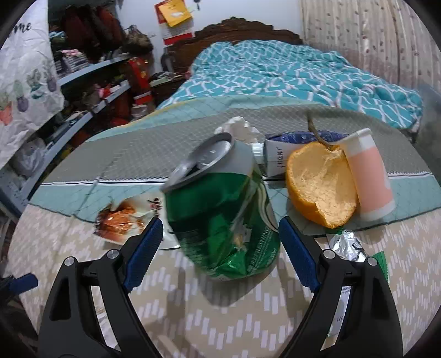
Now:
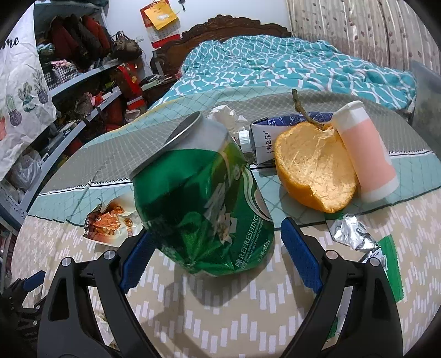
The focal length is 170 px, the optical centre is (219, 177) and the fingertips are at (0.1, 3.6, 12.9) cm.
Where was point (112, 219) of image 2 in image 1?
[123, 219]
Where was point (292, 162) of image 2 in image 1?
[301, 178]
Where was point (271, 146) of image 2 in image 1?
[282, 161]
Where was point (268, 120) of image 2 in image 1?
[281, 137]
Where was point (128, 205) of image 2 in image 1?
[140, 206]
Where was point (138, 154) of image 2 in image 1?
[149, 154]
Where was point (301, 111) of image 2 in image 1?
[313, 131]
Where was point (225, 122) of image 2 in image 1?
[240, 134]
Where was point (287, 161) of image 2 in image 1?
[296, 177]
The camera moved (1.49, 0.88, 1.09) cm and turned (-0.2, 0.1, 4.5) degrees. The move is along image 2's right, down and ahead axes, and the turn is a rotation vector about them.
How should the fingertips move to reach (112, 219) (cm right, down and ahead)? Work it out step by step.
In image 1: (123, 219)
Lens distortion: too large to triangulate
Depth by eye ≈ 16.1 cm
Right of the camera ≈ -12.2 cm
Down from the camera ≈ 4.9 cm
Offset = (right, down, depth) − fingertips = (-12.2, 4.9, 16.1) − (0.1, 3.6, 12.9) = (-12.3, 1.3, 3.2) cm
Between the fingers? no
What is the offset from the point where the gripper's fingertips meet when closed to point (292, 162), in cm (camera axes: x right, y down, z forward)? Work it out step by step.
In image 1: (301, 178)
Lens distortion: too large to triangulate
Depth by eye ≈ 13.5 cm
Right of the camera ≈ 6.3 cm
Down from the camera ≈ -1.3 cm
Offset = (right, down, depth) − fingertips = (6.3, -1.3, 13.5) − (0.1, 3.6, 12.9) = (6.2, -4.9, 0.6) cm
Between the fingers? no
